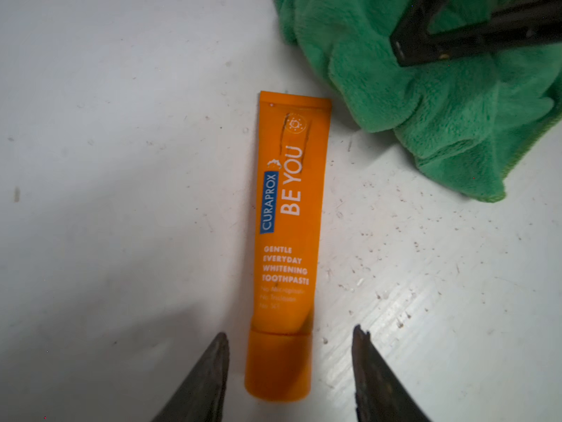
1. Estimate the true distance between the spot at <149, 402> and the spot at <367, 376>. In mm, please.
100 mm.
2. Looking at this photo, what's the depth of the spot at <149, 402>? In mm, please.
110 mm.
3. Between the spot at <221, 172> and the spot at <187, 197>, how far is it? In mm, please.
23 mm.
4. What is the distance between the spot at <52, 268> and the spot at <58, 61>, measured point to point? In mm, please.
119 mm.
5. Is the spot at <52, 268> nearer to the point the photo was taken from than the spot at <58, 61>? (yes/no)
Yes.
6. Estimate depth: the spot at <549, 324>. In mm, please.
129 mm.
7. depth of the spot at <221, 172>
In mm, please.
137 mm.
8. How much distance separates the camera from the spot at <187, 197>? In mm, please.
133 mm.
